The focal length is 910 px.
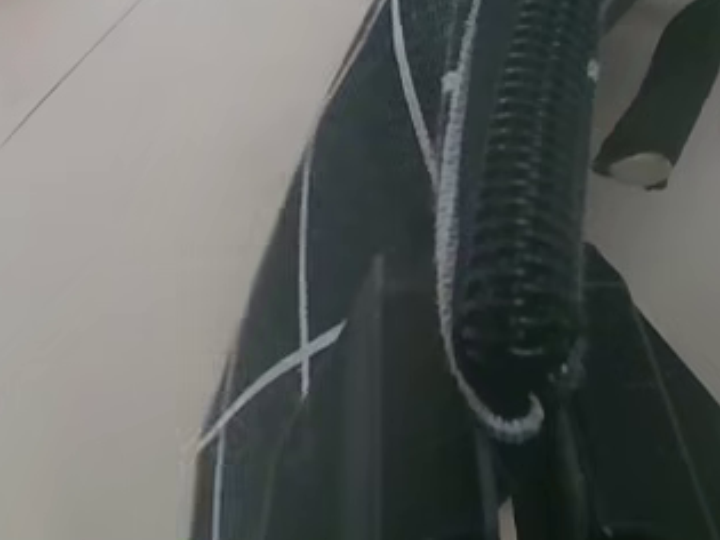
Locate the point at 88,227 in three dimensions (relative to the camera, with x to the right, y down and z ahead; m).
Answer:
(-0.068, -0.011, 0.229)

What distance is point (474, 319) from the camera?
0.211 feet

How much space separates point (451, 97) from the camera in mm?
72

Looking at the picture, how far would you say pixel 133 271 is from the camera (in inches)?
8.44

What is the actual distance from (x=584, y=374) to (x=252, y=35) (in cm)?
21.5

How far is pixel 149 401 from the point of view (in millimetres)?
188

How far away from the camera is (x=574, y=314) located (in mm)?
65

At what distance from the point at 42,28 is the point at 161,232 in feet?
0.40

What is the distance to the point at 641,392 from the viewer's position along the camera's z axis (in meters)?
0.07

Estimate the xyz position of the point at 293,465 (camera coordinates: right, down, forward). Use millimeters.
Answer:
(-5, 14, 65)

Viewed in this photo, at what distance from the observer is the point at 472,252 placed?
0.07 meters

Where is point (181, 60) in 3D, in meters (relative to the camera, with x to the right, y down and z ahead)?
(-0.053, -0.062, 0.265)

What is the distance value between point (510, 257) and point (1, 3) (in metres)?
0.30

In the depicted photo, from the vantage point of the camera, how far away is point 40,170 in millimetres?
250

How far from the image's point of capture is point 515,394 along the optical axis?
64 mm
